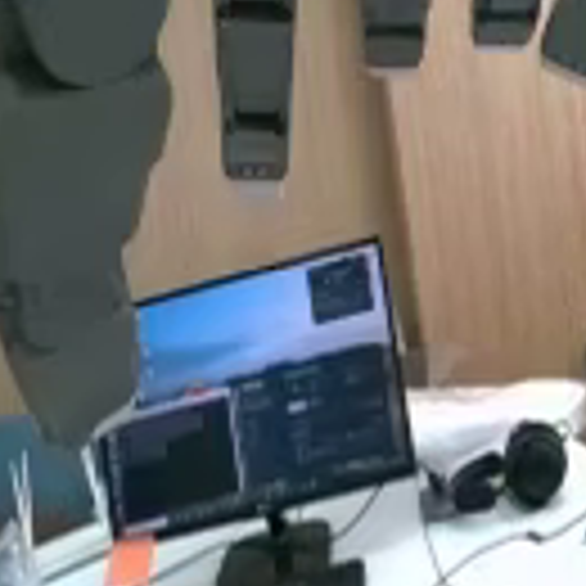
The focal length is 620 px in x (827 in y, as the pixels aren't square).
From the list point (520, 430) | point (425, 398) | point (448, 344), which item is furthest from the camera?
point (448, 344)

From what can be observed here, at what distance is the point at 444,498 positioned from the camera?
43.78 inches

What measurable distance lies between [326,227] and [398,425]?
1.785 metres

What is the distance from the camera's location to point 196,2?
2.759 meters

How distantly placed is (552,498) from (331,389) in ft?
1.322

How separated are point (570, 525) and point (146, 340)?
0.746 metres

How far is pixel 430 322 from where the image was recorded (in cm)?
252.7

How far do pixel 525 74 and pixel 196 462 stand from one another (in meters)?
2.087

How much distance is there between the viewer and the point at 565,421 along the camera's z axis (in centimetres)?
111.9

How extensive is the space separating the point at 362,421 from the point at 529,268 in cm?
177.7

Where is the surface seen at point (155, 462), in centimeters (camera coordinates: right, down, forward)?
(-23.6, 22.0, 110.5)

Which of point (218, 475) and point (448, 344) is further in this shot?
point (448, 344)

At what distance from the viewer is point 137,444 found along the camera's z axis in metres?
1.110

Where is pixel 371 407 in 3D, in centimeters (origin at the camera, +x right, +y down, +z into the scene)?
(13.6, 14.8, 105.6)

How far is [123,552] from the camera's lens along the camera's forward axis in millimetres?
1087

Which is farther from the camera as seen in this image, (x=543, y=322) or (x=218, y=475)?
(x=543, y=322)

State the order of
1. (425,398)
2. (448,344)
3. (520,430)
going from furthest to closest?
(448,344), (425,398), (520,430)

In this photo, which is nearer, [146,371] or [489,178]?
[146,371]

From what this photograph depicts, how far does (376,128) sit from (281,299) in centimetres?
182.0

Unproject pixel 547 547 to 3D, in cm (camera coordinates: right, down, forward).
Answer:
(38.3, 29.0, 90.3)

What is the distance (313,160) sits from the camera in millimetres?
2777

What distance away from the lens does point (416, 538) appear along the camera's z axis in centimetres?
103.8

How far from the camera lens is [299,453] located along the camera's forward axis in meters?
1.070
